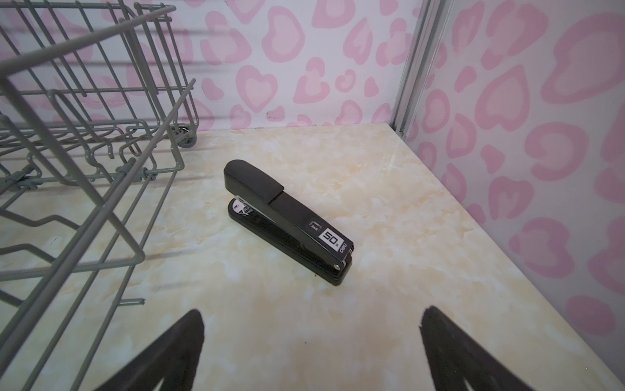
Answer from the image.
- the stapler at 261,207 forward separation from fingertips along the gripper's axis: 12 centimeters
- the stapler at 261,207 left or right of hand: Left
